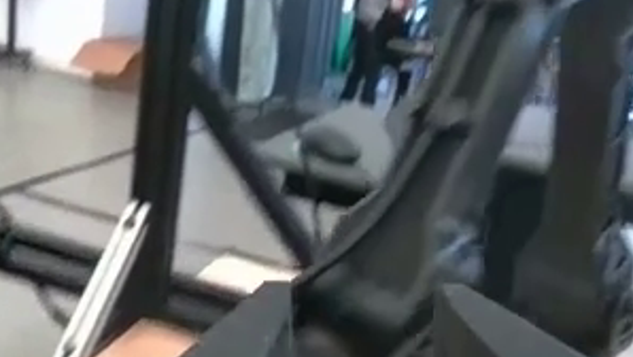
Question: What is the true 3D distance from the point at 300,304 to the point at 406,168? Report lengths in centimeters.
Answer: 8.2

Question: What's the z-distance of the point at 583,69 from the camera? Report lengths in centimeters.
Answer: 41.2

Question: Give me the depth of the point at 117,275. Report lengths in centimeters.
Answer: 56.3

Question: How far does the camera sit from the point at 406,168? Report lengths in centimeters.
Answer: 32.3

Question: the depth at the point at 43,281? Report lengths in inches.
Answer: 25.1

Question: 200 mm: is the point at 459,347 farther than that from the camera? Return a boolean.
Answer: False

